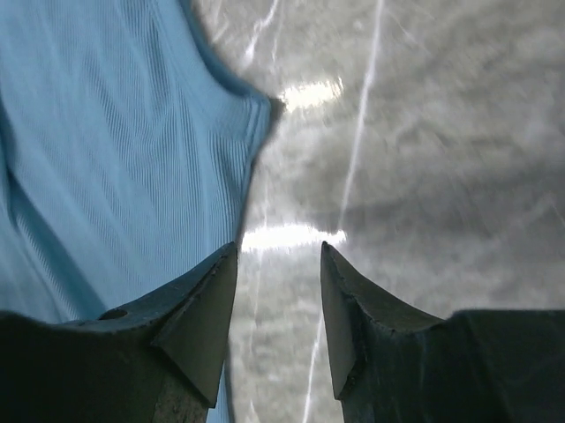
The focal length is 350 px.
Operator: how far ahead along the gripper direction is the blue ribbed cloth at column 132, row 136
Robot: 0.081 metres.
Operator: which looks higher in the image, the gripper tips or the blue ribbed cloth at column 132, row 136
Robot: The blue ribbed cloth at column 132, row 136.
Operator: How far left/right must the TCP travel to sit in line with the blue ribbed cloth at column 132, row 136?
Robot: Left: 0.087 metres.
